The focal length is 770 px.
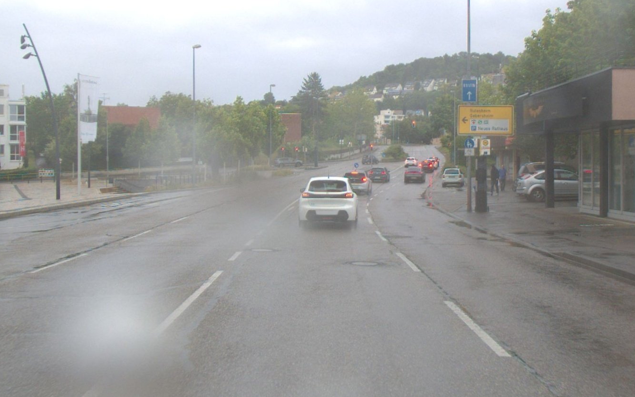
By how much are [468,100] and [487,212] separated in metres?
4.97

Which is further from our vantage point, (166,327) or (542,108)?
(542,108)

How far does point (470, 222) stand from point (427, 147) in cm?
754

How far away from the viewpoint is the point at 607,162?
25.4 meters

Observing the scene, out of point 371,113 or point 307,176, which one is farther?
point 371,113

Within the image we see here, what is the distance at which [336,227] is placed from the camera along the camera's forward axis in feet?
75.1

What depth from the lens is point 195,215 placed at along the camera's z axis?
94.0ft

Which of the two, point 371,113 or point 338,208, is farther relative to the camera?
point 371,113

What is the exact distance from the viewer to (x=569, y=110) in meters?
30.8

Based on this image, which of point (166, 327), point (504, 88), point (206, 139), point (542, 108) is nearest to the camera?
point (166, 327)

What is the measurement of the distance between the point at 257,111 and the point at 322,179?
2124 inches

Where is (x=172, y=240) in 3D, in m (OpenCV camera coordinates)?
(-3.40, 0.95, 18.21)

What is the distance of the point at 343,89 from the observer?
3220cm

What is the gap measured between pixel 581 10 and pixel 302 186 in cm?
2211

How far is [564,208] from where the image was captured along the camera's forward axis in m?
30.1

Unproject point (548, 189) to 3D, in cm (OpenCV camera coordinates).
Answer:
(946, -33, 3120)

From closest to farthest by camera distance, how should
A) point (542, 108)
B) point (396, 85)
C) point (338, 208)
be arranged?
point (338, 208) → point (542, 108) → point (396, 85)

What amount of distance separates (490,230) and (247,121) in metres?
49.5

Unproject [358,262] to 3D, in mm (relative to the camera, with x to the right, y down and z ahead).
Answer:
(736, 1091, 13848)

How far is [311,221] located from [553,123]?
1392 cm

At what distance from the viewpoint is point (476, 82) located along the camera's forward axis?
31.7 metres

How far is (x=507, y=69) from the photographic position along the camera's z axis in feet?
159

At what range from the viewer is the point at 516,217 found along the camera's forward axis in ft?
85.3
